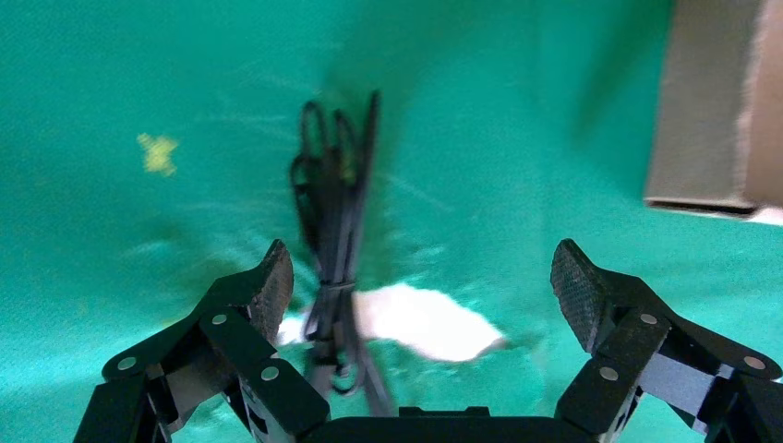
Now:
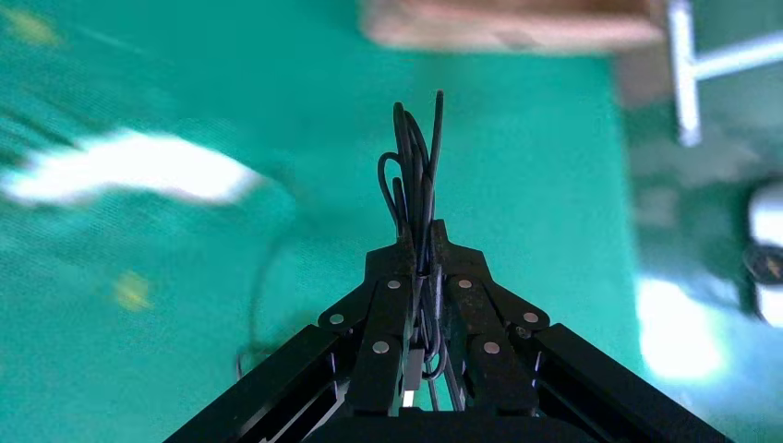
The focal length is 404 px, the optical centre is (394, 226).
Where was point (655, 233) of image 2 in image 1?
out of view
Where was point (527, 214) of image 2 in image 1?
hidden
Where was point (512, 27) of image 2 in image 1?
out of view
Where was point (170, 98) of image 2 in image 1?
[439, 249]
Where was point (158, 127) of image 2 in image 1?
[420, 279]
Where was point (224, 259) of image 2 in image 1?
hidden
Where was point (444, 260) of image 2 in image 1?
on the gripper
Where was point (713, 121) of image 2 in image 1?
out of view
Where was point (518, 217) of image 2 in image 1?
hidden
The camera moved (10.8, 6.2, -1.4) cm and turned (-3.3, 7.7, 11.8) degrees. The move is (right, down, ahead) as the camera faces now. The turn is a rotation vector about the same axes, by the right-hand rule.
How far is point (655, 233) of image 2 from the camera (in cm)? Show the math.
In image 1: out of view, so can't triangulate
Depth by eye ~ 34.3 cm
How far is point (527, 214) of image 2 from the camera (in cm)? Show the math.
In image 1: hidden, so can't triangulate
Depth by eye ~ 28.8 cm
